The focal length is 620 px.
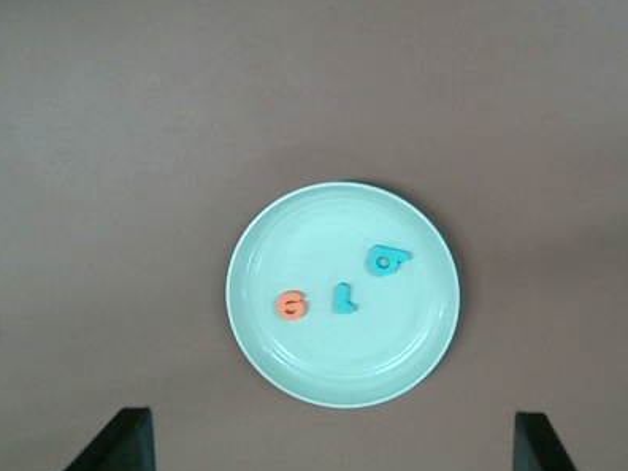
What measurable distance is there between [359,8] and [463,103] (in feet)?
0.38

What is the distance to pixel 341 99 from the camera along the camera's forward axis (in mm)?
514

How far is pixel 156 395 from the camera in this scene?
599 millimetres

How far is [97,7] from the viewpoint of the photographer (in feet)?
1.74

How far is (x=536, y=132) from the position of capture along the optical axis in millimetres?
493

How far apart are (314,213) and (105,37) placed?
234 mm

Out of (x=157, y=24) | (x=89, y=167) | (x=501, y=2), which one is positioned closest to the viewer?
(x=501, y=2)

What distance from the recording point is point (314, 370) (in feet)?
1.84

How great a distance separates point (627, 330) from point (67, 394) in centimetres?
51.8

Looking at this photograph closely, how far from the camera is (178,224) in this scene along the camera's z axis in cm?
56.0

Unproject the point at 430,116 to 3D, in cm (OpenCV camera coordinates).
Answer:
(9.8, -10.0, 50.5)

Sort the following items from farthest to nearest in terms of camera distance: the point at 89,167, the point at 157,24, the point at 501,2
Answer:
1. the point at 89,167
2. the point at 157,24
3. the point at 501,2

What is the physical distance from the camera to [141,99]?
54.1cm

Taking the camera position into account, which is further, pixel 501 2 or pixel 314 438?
pixel 314 438

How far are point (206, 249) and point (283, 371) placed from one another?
0.421 feet

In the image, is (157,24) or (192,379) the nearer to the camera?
(157,24)

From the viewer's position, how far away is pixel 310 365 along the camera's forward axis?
561 mm

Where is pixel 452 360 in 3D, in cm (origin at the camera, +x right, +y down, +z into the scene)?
(12.5, 11.2, 54.6)

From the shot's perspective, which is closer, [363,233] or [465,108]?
[465,108]

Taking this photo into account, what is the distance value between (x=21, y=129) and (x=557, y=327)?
1.653 feet

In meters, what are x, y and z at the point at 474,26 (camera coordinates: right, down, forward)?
(0.132, -0.172, 0.484)

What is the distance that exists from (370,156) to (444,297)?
0.448 feet

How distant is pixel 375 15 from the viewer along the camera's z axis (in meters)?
0.49
